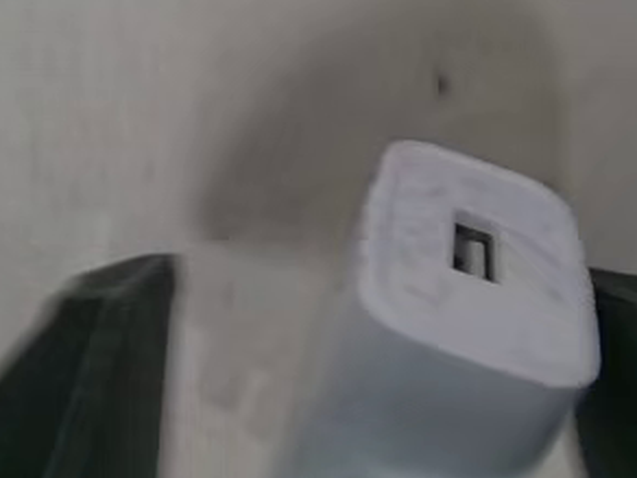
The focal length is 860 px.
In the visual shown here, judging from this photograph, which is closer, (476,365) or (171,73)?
(476,365)

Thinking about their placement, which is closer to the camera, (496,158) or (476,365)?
(476,365)

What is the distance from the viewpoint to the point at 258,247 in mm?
121

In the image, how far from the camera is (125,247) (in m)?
0.125

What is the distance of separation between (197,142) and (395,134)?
0.086ft

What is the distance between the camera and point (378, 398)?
0.270 feet

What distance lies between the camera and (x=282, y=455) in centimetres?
9.4

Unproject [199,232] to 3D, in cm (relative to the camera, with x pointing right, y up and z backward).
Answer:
(-1.7, 0.1, -12.1)

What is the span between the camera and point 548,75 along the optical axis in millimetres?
102

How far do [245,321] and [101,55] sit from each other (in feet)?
0.145

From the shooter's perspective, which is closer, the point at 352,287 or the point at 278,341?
the point at 352,287

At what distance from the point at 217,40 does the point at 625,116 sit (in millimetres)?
50

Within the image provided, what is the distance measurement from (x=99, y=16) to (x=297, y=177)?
0.107 ft

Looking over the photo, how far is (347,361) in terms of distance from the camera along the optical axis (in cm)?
8.2

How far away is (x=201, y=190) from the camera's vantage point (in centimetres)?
11.7

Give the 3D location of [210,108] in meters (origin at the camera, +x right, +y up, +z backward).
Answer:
(-0.014, 0.017, -0.110)

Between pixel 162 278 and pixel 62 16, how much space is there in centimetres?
3.7

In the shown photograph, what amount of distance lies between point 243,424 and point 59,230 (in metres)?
0.043

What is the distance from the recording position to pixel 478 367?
7.9 centimetres

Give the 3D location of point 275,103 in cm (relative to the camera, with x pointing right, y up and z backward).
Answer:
(-0.5, 1.7, -10.9)

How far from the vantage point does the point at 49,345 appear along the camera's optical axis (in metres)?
0.078
